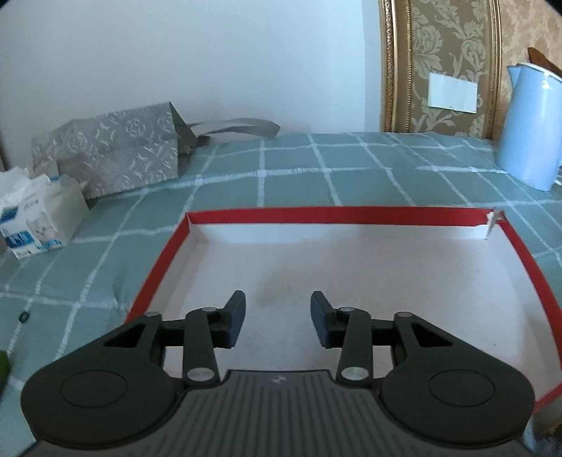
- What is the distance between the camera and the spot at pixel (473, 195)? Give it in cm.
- Its depth is about 29.1 cm.
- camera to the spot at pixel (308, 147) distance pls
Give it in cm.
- Close to 42.8 cm.
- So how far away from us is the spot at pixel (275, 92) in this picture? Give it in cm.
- Roughly 57.1 cm.
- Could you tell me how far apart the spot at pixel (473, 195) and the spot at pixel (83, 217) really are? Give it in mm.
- About 566 mm apart.
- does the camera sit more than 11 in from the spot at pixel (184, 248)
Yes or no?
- no
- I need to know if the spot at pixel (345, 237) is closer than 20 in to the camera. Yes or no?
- yes
